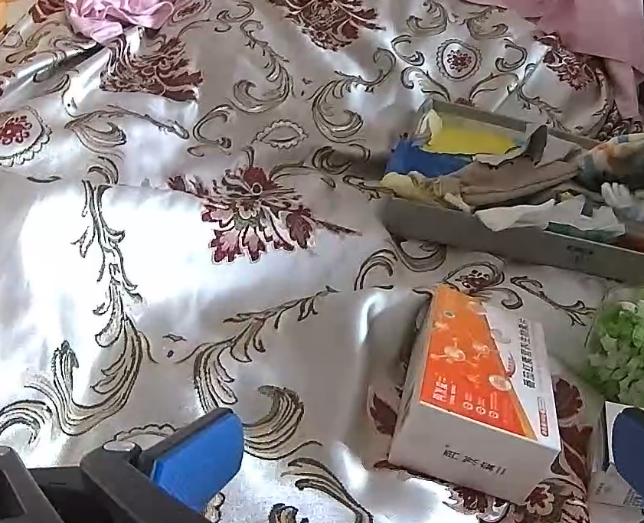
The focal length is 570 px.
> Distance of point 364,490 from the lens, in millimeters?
259
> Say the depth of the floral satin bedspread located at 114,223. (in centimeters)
32.7
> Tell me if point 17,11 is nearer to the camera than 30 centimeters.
no
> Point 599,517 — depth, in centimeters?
26.3
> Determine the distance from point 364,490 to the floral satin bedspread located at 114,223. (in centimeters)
20.6
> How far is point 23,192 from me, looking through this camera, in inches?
11.4
